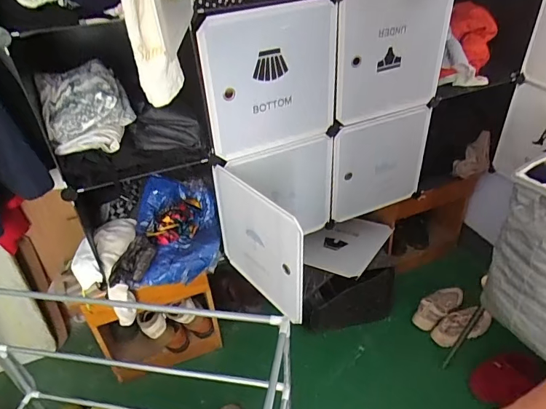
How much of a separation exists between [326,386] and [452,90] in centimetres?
113.0

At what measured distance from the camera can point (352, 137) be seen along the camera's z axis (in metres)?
1.262

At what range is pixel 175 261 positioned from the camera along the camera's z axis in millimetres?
1213

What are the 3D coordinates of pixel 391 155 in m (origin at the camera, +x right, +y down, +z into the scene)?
(0.401, -0.166, 1.384)

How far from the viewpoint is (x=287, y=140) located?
1.159 metres

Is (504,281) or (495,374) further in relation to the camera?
(495,374)

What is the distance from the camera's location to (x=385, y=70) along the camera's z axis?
1.198 m

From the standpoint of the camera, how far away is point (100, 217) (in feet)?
4.454

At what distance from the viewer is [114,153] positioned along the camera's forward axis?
1.033 m

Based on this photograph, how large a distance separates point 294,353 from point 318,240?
0.436 m

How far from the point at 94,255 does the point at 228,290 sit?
0.702 m

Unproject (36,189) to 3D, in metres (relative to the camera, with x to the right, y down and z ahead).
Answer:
(-0.756, -0.048, 1.309)

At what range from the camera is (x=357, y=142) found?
1.287 metres

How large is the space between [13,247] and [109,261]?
1.790 feet

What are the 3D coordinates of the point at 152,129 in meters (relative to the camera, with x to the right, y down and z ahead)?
(-0.316, -0.196, 1.073)

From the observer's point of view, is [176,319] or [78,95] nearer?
[78,95]

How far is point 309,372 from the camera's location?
4.978ft

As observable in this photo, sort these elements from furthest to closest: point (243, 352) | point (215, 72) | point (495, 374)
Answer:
point (243, 352)
point (495, 374)
point (215, 72)

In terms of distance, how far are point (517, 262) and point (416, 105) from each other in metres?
0.550

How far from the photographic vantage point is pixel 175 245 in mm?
1272

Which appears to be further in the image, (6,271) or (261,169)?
(6,271)

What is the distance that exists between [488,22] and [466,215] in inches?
33.41

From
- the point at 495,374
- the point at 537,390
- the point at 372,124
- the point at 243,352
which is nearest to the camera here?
the point at 537,390
